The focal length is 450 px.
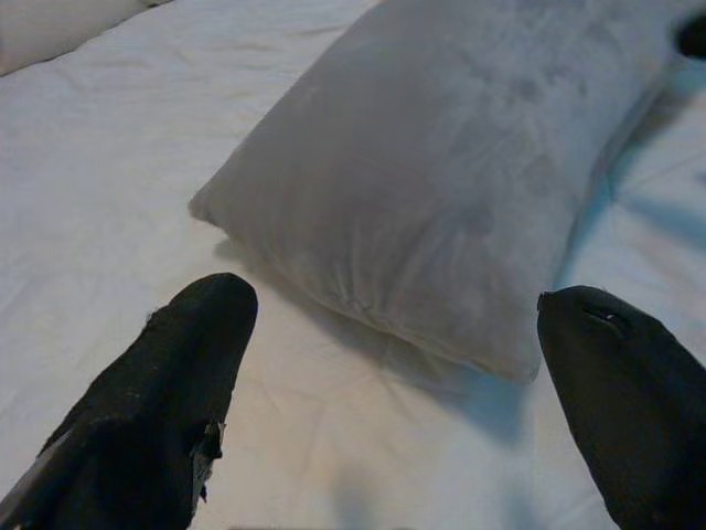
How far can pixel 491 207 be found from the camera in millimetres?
200

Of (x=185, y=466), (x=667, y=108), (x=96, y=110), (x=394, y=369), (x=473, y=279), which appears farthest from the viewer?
(x=96, y=110)

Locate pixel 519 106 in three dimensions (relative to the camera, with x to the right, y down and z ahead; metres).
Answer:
(0.077, -0.076, 0.217)

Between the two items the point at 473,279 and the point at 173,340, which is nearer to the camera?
the point at 173,340

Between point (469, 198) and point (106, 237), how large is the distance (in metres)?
0.368

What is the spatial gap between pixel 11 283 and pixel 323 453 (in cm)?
35.1

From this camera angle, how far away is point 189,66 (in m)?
0.658

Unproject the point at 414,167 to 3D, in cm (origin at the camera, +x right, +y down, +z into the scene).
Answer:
(2.5, -4.4, 20.4)

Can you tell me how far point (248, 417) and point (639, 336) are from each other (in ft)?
0.813

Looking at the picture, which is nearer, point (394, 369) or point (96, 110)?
point (394, 369)

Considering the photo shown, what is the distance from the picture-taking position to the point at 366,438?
0.257 m

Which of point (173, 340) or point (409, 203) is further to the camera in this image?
point (409, 203)

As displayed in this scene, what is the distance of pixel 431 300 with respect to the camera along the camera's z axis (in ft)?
0.649

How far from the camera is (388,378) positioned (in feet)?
0.909

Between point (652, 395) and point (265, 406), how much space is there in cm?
24.7

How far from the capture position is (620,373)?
0.237ft

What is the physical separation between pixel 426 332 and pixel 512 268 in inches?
1.84

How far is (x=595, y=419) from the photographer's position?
7.9 cm

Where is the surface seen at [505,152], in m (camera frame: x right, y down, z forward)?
(0.068, -0.051, 0.208)

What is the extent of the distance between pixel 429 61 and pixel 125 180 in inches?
15.49

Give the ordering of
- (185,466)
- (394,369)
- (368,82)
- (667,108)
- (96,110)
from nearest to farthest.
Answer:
1. (185,466)
2. (368,82)
3. (394,369)
4. (667,108)
5. (96,110)

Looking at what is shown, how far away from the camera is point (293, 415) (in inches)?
10.76

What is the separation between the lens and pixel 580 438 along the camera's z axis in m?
0.084
